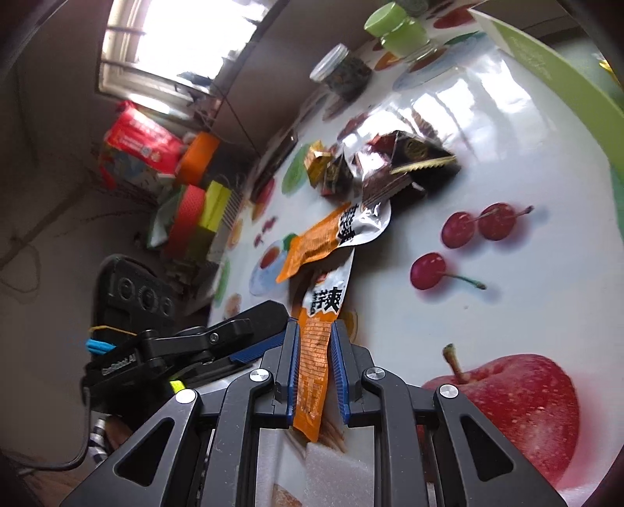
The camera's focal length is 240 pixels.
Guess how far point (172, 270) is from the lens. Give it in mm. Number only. 940
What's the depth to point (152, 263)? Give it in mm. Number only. 958
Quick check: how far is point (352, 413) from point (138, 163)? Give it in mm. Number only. 813
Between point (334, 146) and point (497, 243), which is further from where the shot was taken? point (334, 146)
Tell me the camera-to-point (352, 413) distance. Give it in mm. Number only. 65
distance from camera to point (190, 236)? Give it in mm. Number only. 550
